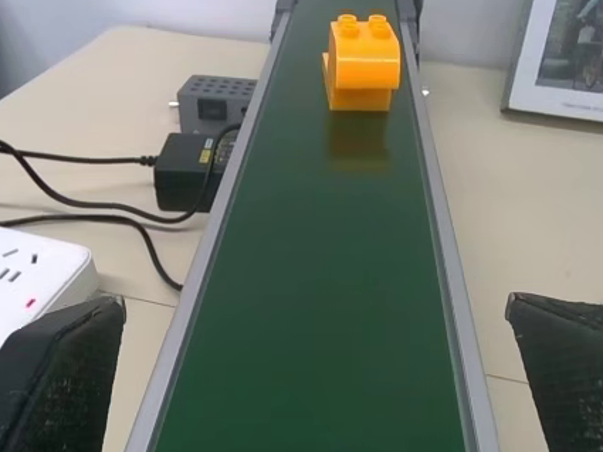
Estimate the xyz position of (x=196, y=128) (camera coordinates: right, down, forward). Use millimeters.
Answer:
(-84, -78, 452)

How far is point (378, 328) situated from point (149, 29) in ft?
1.976

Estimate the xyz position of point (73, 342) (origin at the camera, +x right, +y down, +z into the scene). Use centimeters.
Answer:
(-3.1, 1.6, 7.5)

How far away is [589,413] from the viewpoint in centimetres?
7.7

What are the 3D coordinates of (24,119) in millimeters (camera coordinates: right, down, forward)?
(-238, -92, 475)

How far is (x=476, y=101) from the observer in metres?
0.541

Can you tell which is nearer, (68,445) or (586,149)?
(68,445)

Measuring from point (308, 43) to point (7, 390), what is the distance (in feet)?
1.300

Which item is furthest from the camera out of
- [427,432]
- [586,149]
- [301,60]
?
[586,149]

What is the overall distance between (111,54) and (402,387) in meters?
0.558

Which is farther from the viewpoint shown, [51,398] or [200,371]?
[200,371]

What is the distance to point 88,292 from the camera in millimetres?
282

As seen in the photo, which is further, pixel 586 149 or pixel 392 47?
pixel 586 149

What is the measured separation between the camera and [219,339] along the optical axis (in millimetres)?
178

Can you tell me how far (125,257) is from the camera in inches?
12.88

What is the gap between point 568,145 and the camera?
480 mm

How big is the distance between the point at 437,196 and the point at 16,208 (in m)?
0.269

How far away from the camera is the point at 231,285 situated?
20.0 cm

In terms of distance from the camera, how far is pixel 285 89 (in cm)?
35.0

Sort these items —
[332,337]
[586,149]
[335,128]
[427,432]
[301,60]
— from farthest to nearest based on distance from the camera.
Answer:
1. [586,149]
2. [301,60]
3. [335,128]
4. [332,337]
5. [427,432]

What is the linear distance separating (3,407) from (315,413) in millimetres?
107

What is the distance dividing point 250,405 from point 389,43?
227 millimetres

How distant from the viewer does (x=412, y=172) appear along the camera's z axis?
0.270m
